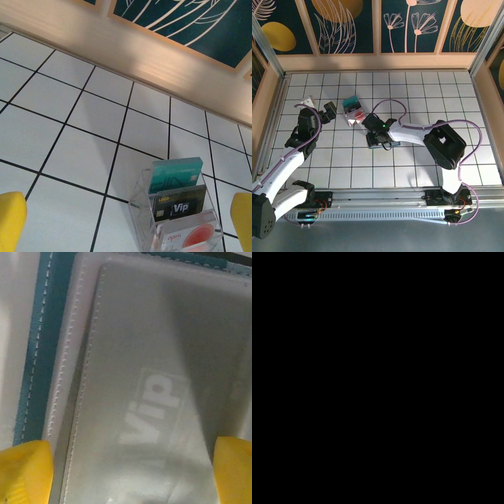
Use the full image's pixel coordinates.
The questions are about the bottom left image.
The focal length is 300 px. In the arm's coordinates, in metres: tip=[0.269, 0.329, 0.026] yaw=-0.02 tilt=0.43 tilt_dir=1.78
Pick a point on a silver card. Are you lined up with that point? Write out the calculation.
Silver card: pixel (163, 410)
Going straight down, the gripper lands at: (133, 448)
Error right in the image ≈ 0.011 m
Error up in the image ≈ 0.013 m
Image right, in the arm's axes = (cos(yaw), sin(yaw)) = (cos(-0.02), sin(-0.02)) = (1.000, -0.020)
Image up, in the arm's axes = (-sin(yaw), cos(yaw)) = (0.020, 1.000)
Move = error right × image right + error up × image up = 0.011 × (1.000, -0.020) + 0.013 × (0.020, 1.000) = (0.011, 0.013) m
New position = tip + move = (0.269, 0.329) + (0.011, 0.013) = (0.280, 0.342) m
Length of the move = √(0.011² + 0.013²) = 0.017 m
Lined up (within 0.02 m)? 0.017 < 0.02, so yes
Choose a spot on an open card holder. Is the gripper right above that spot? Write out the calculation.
Open card holder: pixel (44, 348)
Going straight down, the gripper lands at: (133, 448)
Error right in the image ≈ -0.029 m
Error up in the image ≈ 0.033 m
Image right, in the arm's axes = (cos(yaw), sin(yaw)) = (cos(-0.02), sin(-0.02)) = (1.000, -0.020)
Image up, in the arm's axes = (-sin(yaw), cos(yaw)) = (0.020, 1.000)
Move = error right × image right + error up × image up = -0.029 × (1.000, -0.020) + 0.033 × (0.020, 1.000) = (-0.028, 0.034) m
New position = tip + move = (0.269, 0.329) + (-0.028, 0.034) = (0.241, 0.363) m
Length of the move = √((-0.028)² + 0.034²) = 0.044 m
Lined up (within 0.02 m)? 0.044 ≥ 0.02, so no
